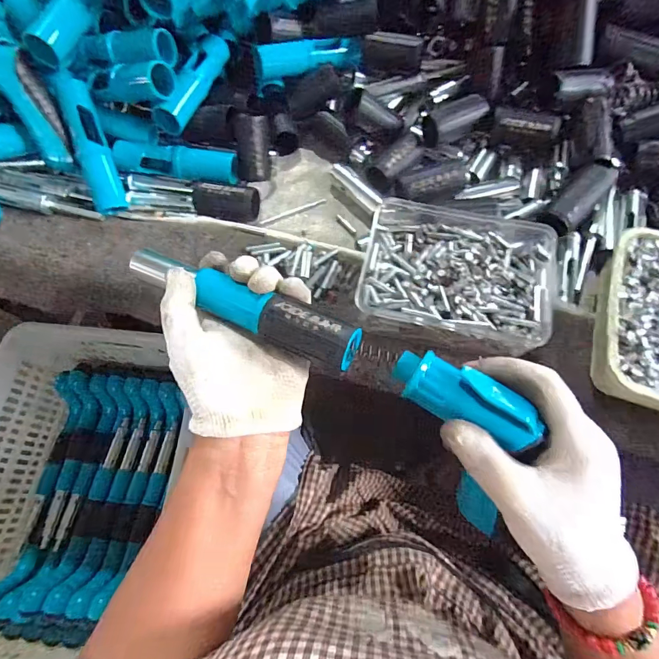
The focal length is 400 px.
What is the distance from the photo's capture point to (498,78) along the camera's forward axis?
401 mm

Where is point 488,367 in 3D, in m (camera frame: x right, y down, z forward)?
(0.093, 0.023, 0.234)

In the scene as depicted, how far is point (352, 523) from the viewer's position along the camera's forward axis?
0.469 metres

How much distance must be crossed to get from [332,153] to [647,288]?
12.98 inches

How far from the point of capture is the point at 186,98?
376 mm

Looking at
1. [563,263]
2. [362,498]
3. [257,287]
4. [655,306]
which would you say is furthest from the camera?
[362,498]

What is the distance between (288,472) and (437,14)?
1.677 ft

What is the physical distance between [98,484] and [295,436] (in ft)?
1.657

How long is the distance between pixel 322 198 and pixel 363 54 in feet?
0.516

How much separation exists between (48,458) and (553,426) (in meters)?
0.900

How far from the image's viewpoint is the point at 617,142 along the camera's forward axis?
0.387m

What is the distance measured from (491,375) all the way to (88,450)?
81.1 centimetres

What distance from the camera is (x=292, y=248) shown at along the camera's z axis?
0.367 meters

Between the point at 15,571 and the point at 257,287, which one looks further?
the point at 15,571

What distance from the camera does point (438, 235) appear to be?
0.329m

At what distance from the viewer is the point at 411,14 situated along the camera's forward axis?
399mm

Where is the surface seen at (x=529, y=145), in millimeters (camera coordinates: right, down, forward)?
(208, -191, 412)

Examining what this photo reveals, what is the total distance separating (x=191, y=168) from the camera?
388mm

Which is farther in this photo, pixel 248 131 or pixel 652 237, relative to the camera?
pixel 248 131

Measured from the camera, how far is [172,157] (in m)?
0.385

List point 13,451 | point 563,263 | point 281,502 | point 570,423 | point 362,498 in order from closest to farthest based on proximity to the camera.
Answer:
point 570,423
point 563,263
point 281,502
point 362,498
point 13,451

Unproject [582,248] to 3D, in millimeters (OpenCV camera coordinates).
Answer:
(234, -75, 368)

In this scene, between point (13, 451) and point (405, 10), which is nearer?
point (405, 10)
